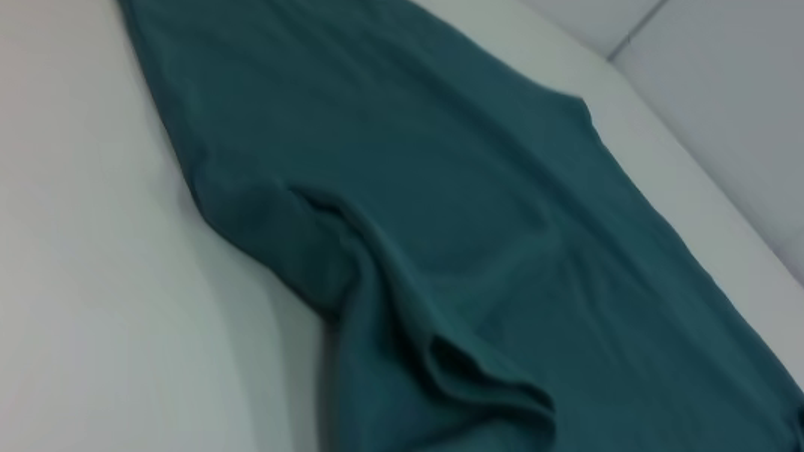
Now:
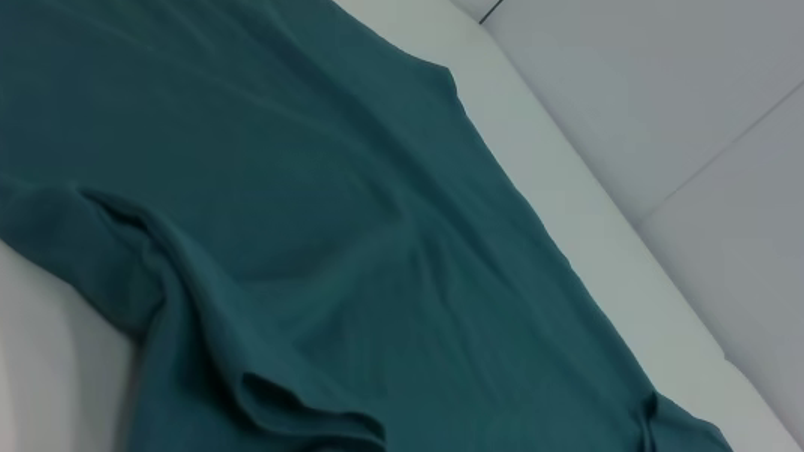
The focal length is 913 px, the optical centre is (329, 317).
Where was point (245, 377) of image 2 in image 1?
[433, 342]
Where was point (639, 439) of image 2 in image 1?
[795, 445]
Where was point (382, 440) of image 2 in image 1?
[551, 412]
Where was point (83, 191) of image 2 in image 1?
[286, 186]
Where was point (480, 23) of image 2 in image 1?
[608, 60]
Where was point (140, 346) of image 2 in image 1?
[334, 322]
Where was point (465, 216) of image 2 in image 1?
[607, 232]
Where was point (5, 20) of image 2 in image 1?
[200, 53]
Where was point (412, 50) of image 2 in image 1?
[544, 82]
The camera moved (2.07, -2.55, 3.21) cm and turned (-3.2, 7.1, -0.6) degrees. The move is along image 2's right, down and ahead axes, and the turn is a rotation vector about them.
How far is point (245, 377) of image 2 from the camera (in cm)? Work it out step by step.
Match in image 1: (433, 342)
Lens distortion: small
With the camera's turn undone = (433, 342) rotated by (3.2, -7.1, 0.6) degrees = (319, 291)
Parallax in y = 291 - 377 = -86 px
Pixels from centre = 291 - 317 = -26 px
Depth = (focal length × move down - pixels from centre × move ahead) / parallax = (913 × (-2.55) - (-26) × 3.21) / (-86) = (-2328.15 - (-83.46)) / (-86) = -2244.69 / (-86) = 26.1 cm
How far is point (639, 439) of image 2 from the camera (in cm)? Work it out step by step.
Match in image 1: (795, 445)
Lens distortion: small
With the camera's turn undone = (795, 445) rotated by (3.2, -7.1, 0.6) degrees = (657, 392)
Parallax in y = 392 - 439 = -47 px
Pixels from centre = 392 - 317 = 75 px
Depth = (focal length × move down - pixels from centre × move ahead) / parallax = (913 × (-2.55) - 75 × 3.21) / (-47) = (-2328.15 - 240.75) / (-47) = -2568.9 / (-47) = 54.7 cm
